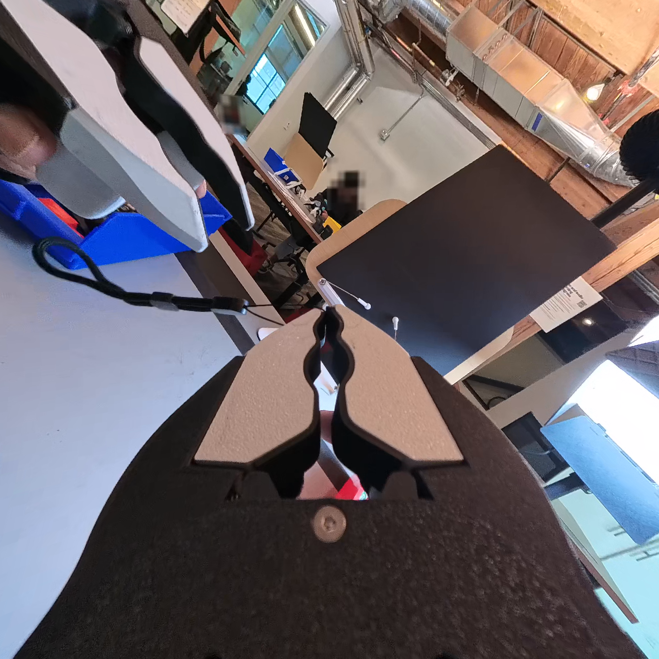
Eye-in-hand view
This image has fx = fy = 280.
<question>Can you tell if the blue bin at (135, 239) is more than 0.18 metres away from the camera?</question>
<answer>yep</answer>
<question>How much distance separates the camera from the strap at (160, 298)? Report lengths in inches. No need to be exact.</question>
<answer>6 inches</answer>
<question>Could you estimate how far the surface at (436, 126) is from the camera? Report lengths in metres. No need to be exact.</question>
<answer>4.19 metres</answer>
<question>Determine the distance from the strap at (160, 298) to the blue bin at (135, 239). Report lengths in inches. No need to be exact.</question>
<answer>11 inches</answer>
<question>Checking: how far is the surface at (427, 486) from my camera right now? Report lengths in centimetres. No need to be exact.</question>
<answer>6 centimetres</answer>
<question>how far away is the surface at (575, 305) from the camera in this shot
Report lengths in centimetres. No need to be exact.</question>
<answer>214 centimetres</answer>
